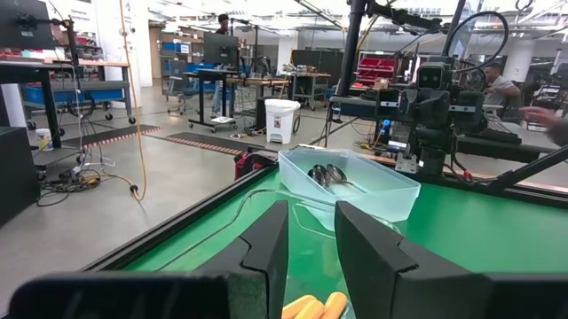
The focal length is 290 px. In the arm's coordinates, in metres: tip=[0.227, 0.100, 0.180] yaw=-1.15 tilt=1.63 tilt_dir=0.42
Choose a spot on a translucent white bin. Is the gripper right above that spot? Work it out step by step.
Translucent white bin: at (383, 194)
Where the gripper would land: below the picture
Offset right in the picture ≈ 0.159 m
Offset up in the picture ≈ 0.344 m
Picture right, in the arm's axes = (cos(yaw), sin(yaw)) = (cos(-1.15), sin(-1.15)) = (0.408, -0.913)
Picture up, in the arm's axes = (-sin(yaw), cos(yaw)) = (0.913, 0.408)
Move = offset right × picture right + offset up × picture up = 0.159 × (0.408, -0.913) + 0.344 × (0.913, 0.408) = (0.379, -0.005) m
Target = tip + move = (0.227, 0.100) + (0.379, -0.005) = (0.606, 0.095) m
Distance to move = √(0.379² + (-0.005)²) = 0.379 m
Lined up (within 0.02 m)? 0.379 ≥ 0.02, so no
